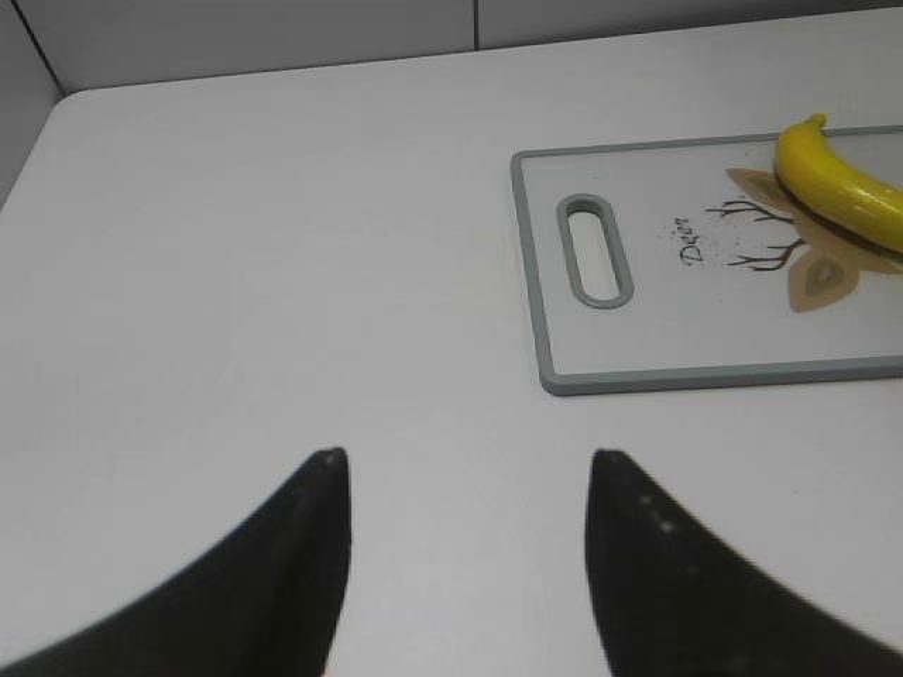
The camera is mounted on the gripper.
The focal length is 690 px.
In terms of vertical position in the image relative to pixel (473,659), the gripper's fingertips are further up.
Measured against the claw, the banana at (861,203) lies right.
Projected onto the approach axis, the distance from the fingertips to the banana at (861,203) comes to 33.9 centimetres.
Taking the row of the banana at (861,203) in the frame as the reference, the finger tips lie below it.
